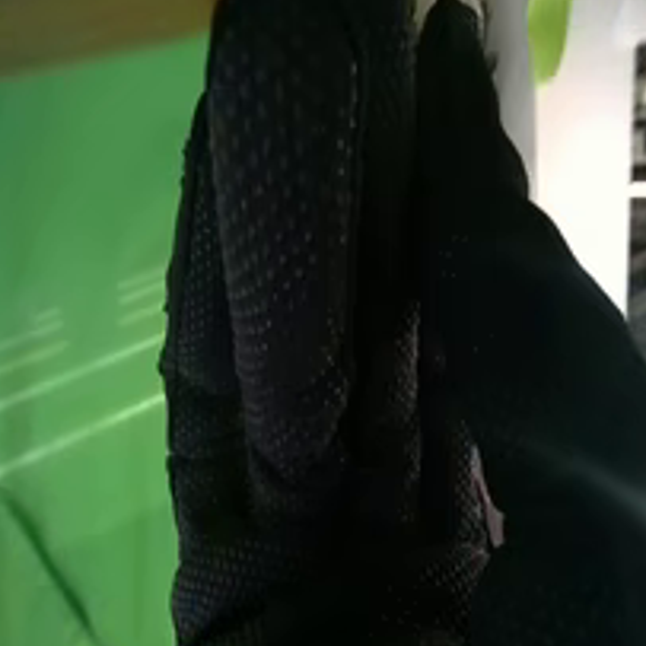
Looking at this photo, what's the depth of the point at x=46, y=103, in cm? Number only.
98.5
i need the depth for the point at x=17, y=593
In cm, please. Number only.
108.7
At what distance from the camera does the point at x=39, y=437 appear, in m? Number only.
1.075
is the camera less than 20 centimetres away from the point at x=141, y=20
no
